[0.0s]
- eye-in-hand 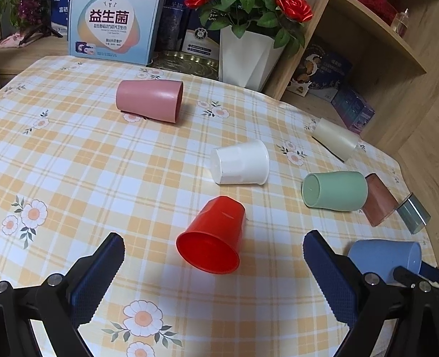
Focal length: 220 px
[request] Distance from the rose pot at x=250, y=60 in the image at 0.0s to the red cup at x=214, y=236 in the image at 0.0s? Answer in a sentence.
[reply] Between the red cup at x=214, y=236 in the image at 0.0s and the rose pot at x=250, y=60 in the image at 0.0s, the distance is 0.426 metres.
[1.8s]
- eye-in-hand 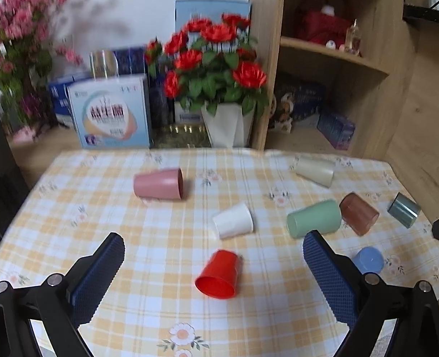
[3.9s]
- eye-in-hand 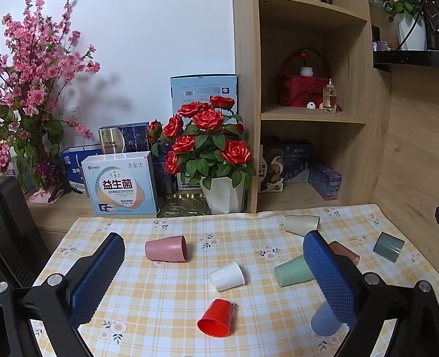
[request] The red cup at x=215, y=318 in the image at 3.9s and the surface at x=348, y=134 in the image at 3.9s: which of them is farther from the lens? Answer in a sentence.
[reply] Of the red cup at x=215, y=318 in the image at 3.9s and the surface at x=348, y=134 in the image at 3.9s, the one sitting further away is the surface at x=348, y=134 in the image at 3.9s.
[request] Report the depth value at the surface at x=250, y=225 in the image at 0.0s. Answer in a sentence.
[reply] The estimated depth of the surface at x=250, y=225 in the image at 0.0s from the camera is 0.283 metres.
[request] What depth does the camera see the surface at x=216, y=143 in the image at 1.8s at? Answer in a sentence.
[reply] Judging by eye, the surface at x=216, y=143 in the image at 1.8s is 0.675 metres from the camera.
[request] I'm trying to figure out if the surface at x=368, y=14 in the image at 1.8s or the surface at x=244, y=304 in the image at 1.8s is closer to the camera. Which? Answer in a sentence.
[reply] In the comparison between the surface at x=368, y=14 in the image at 1.8s and the surface at x=244, y=304 in the image at 1.8s, the closer to the camera is the surface at x=244, y=304 in the image at 1.8s.
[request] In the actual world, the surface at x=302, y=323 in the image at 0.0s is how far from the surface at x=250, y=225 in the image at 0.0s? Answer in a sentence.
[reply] Taking depth into account, the surface at x=302, y=323 in the image at 0.0s and the surface at x=250, y=225 in the image at 0.0s are 0.147 metres apart.
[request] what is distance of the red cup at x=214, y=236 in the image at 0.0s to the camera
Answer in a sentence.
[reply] Along the camera's viewing axis, the red cup at x=214, y=236 in the image at 0.0s is 0.190 metres out.
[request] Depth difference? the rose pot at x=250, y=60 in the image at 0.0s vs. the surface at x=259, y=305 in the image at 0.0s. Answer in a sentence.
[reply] From the camera, the rose pot at x=250, y=60 in the image at 0.0s is more distant than the surface at x=259, y=305 in the image at 0.0s by 0.240 metres.
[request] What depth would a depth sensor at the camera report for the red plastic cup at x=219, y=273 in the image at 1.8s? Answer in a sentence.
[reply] The photo places the red plastic cup at x=219, y=273 in the image at 1.8s at a depth of 0.304 metres.
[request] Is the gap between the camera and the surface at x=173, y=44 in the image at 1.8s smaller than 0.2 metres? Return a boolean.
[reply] false
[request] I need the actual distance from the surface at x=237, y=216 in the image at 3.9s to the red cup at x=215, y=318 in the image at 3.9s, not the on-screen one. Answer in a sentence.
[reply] The direct distance between the surface at x=237, y=216 in the image at 3.9s and the red cup at x=215, y=318 in the image at 3.9s works out to 0.427 metres.
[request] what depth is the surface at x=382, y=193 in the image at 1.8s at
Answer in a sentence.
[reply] The distance from the camera to the surface at x=382, y=193 in the image at 1.8s is 0.558 metres.
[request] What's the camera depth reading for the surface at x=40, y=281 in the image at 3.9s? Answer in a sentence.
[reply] The z-distance from the camera to the surface at x=40, y=281 in the image at 3.9s is 0.425 metres.
